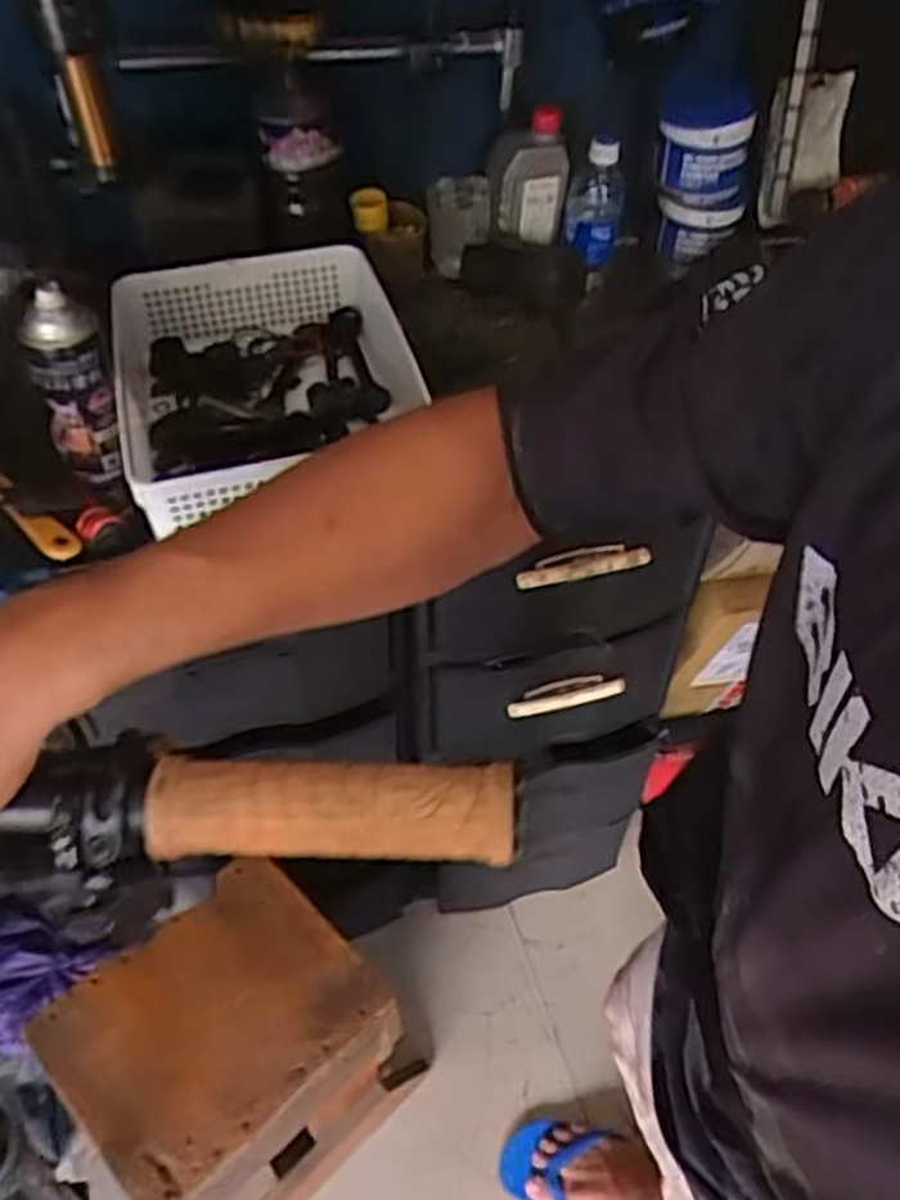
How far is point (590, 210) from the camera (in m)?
1.030
